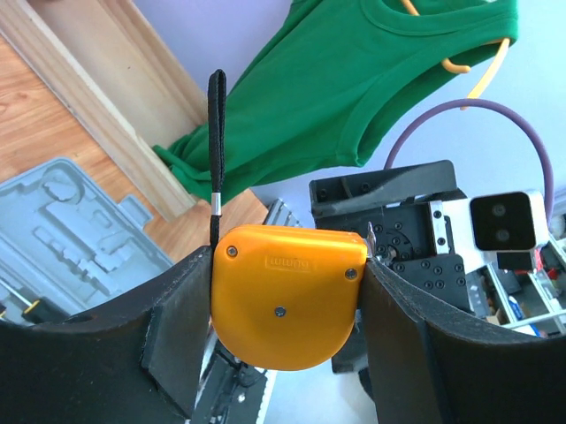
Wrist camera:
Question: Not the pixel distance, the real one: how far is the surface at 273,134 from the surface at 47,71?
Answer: 29.9 centimeters

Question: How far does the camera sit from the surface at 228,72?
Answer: 66.2 centimeters

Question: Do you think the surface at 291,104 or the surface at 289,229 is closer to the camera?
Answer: the surface at 289,229

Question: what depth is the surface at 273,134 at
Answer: 43.7 centimeters

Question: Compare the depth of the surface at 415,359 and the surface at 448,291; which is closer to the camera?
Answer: the surface at 415,359

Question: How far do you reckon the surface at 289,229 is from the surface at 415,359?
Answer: 6.9 centimeters

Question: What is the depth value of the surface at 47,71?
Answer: 43.3 centimeters

